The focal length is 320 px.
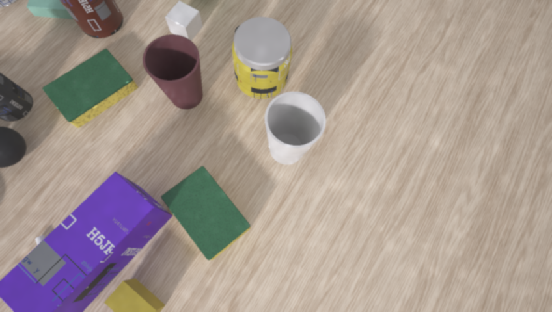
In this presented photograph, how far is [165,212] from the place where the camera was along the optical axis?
0.413m

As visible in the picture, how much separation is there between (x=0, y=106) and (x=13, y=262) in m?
0.209

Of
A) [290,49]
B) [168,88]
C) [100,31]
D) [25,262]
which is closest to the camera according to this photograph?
[25,262]

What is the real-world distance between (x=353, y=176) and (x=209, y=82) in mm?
271

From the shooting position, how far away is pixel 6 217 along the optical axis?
1.442 feet

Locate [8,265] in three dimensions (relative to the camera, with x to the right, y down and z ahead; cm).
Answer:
(-35.0, 14.3, 42.2)

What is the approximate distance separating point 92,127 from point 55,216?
13.5 cm

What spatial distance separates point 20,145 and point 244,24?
1.134ft

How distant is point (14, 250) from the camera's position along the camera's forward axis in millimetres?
428

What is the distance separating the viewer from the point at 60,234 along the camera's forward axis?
0.354 metres

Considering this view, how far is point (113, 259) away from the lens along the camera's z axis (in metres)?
0.374

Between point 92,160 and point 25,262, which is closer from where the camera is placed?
point 25,262

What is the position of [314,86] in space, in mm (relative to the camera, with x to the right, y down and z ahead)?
(64, -114, 529)

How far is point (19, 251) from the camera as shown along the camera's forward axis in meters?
0.428

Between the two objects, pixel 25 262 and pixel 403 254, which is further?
pixel 403 254

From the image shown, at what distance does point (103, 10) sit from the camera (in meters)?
0.482

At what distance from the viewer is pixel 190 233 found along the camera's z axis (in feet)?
1.350
